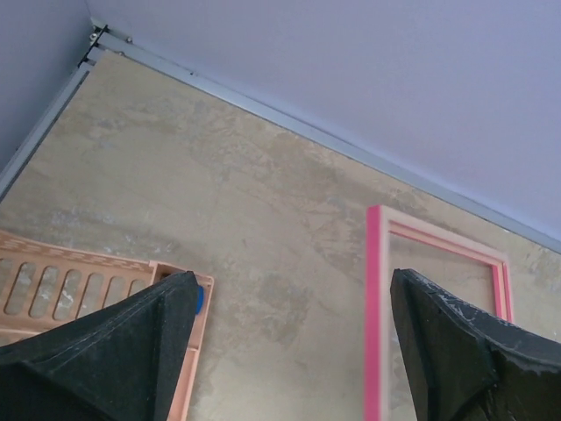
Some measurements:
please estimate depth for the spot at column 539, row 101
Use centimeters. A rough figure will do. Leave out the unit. 41
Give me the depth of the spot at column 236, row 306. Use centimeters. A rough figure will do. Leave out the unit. 49
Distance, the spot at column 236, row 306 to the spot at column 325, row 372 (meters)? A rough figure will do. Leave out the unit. 0.15
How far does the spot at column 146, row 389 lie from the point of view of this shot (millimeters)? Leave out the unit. 107
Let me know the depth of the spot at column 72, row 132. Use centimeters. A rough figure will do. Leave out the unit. 51
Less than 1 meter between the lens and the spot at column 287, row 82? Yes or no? Yes.
